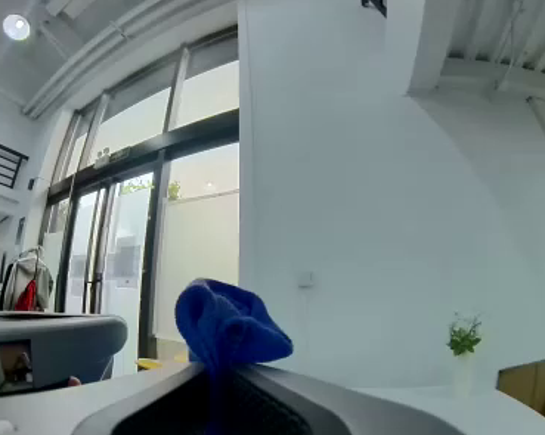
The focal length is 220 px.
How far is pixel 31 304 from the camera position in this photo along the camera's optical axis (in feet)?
4.756

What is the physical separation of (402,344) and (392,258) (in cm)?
41.5

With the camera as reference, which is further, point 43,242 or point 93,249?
point 43,242

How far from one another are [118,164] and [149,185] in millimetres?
592

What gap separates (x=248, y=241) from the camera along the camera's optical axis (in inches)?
49.87

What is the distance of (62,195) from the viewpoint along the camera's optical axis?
245.2cm

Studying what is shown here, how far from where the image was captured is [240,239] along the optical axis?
1.281 metres

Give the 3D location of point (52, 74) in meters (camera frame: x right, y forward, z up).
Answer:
(-3.819, 2.615, 2.950)

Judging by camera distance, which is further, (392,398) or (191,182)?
(191,182)

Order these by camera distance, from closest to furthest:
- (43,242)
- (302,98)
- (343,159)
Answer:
(343,159) → (302,98) → (43,242)

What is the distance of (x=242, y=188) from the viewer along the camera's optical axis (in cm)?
138.7

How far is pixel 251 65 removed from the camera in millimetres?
1745

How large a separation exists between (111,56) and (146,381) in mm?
4446

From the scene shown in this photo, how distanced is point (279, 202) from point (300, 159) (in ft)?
0.960

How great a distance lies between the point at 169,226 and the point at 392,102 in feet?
6.287

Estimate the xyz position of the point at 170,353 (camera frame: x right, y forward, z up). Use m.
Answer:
(-0.781, 1.445, -1.087)

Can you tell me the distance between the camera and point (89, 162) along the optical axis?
8.324 ft

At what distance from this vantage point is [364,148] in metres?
1.298

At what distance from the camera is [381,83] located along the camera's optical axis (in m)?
1.409

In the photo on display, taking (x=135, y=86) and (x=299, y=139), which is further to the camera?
(x=135, y=86)

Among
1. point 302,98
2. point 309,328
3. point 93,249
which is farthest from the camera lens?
point 93,249

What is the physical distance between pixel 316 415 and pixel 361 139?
1457 millimetres

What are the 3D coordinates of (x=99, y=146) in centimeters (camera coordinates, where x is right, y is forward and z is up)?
(-240.1, 258.5, 112.9)
